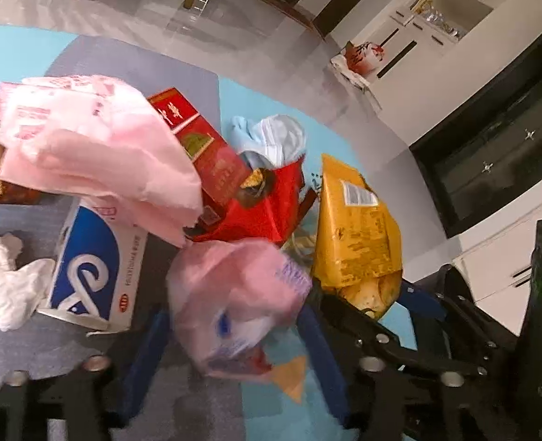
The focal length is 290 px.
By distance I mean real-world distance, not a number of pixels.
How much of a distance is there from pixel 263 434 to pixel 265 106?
1.104ft

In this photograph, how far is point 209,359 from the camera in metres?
0.103

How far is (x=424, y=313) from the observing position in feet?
0.615

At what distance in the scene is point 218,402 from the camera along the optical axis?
0.460 feet

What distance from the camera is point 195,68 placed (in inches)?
11.58

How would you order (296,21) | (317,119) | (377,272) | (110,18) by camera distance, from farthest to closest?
(296,21), (317,119), (110,18), (377,272)

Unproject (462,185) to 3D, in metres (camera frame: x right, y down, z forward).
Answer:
(1.633, -0.317, 2.031)

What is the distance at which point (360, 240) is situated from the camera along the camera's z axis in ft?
0.578

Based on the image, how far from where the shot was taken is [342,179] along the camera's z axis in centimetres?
17.9

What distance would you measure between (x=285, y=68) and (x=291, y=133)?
1445 mm

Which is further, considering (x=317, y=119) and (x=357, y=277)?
(x=317, y=119)

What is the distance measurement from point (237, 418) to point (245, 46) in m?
1.558

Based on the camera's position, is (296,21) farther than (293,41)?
Yes

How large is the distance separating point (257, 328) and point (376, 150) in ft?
5.625

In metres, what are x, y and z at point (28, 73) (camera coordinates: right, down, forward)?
(-0.200, -0.132, 0.155)

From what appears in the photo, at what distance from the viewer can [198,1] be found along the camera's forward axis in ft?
4.592

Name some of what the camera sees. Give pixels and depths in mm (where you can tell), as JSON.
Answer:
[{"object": "crumpled pink plastic bag", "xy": [237, 305], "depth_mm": 104}, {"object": "red shiny wrapper", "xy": [259, 207], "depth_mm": 167}, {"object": "red cardboard box", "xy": [198, 141], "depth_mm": 177}, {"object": "yellow chip bag", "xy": [358, 235], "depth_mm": 176}, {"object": "bigger pink plastic bag", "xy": [96, 146]}]

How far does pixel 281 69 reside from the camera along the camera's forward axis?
1.403 meters
